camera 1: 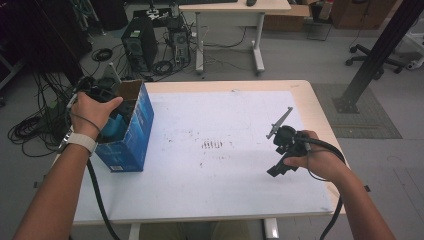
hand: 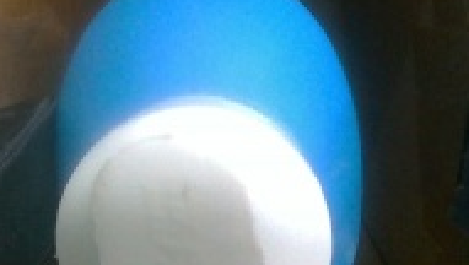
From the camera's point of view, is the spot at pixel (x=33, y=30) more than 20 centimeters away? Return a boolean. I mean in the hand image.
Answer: False
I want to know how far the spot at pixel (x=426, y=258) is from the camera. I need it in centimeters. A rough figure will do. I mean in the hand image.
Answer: 16 centimeters.
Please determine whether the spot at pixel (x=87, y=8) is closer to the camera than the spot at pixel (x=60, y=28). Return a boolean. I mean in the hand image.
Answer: False
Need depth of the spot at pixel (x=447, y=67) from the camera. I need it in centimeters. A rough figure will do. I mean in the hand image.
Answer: 13 centimeters.
